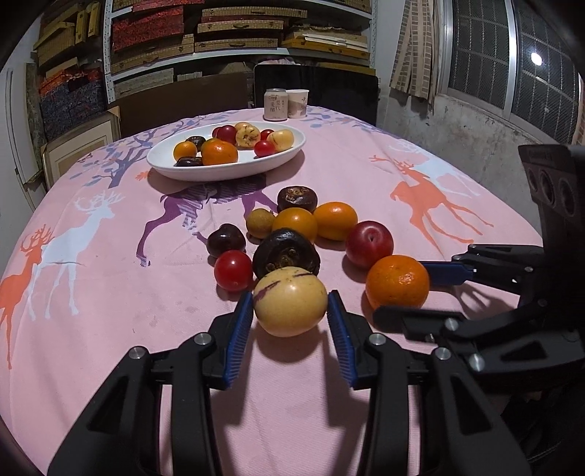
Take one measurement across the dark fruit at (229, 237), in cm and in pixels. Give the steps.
True size ≈ 3.0 cm
Edges: (206, 244), (243, 234)
Size in pixels = sqrt((243 - 206)^2 + (244 - 234)^2) = 38 px
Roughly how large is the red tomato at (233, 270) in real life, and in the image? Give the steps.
True size ≈ 2.9 cm
Edges: (233, 250), (233, 292)
Size in pixels = 292 - 250 = 42 px
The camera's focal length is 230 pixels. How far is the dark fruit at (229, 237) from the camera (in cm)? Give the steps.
Depth = focal length * true size / size in pixels = 230 * 3.0 / 38 = 18.2 cm
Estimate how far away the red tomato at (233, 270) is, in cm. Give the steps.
Depth = focal length * true size / size in pixels = 230 * 2.9 / 42 = 15.9 cm
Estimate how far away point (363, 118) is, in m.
1.528
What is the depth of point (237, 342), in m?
0.082
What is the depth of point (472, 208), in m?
0.256
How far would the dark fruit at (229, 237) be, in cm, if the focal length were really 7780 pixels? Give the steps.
Depth = focal length * true size / size in pixels = 7780 * 3.0 / 38 = 614.2 cm
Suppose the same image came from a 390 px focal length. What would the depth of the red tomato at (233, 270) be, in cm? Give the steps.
Depth = focal length * true size / size in pixels = 390 * 2.9 / 42 = 26.9 cm
